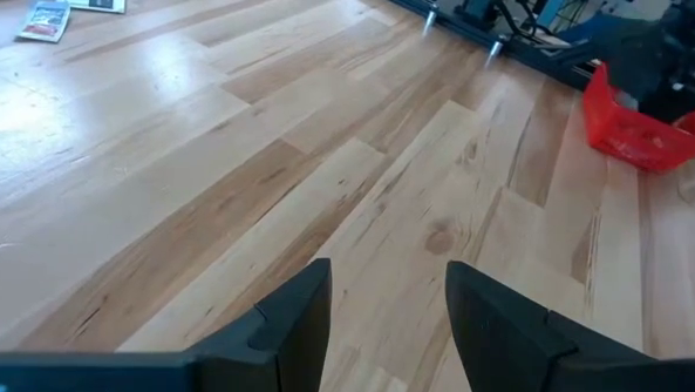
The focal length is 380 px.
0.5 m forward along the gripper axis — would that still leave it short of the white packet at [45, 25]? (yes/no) no
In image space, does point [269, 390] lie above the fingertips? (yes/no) no
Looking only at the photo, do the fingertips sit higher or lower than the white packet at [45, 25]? lower
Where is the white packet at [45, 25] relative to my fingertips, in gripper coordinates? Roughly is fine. 30 cm to the left, 10 cm up, 28 cm forward
